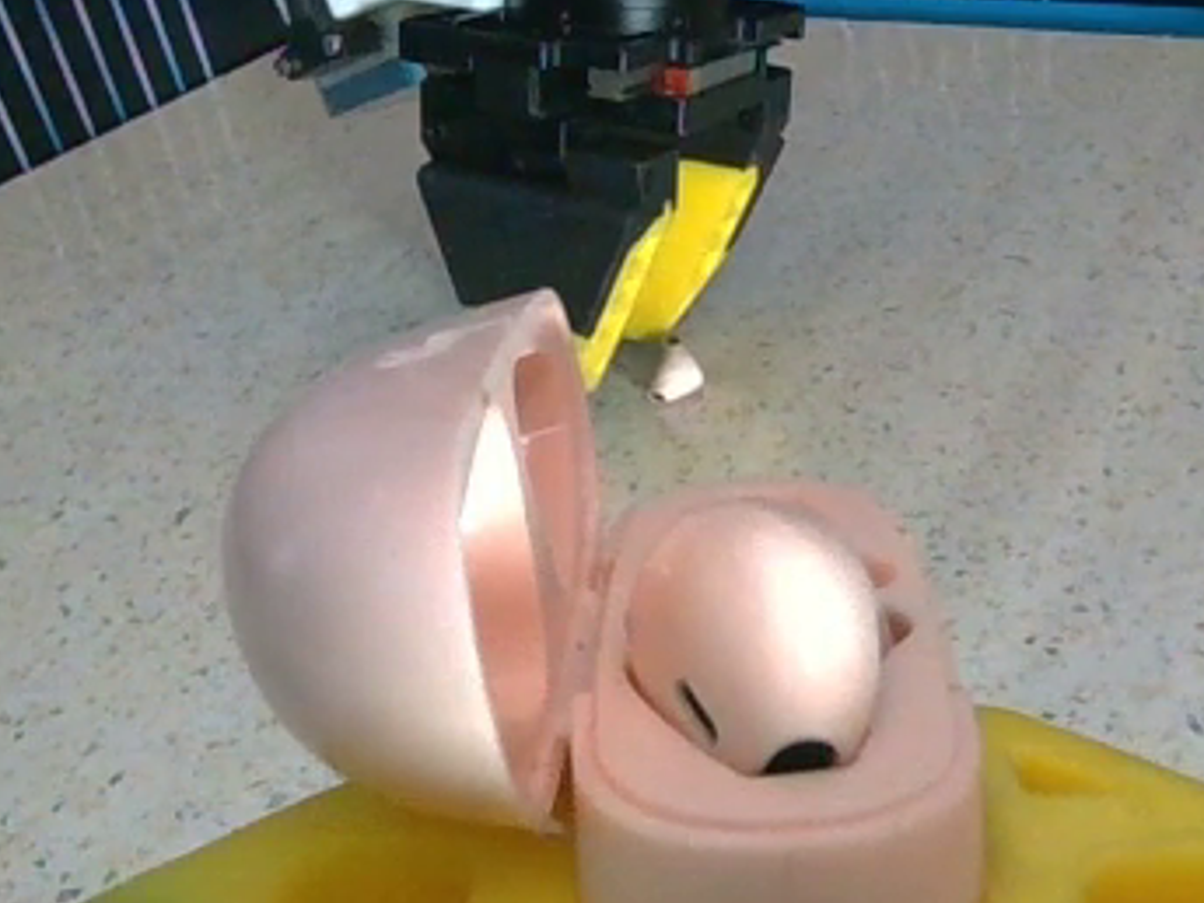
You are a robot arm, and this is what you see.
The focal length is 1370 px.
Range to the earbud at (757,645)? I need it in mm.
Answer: 64 millimetres
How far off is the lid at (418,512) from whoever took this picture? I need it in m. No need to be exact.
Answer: 0.06 metres
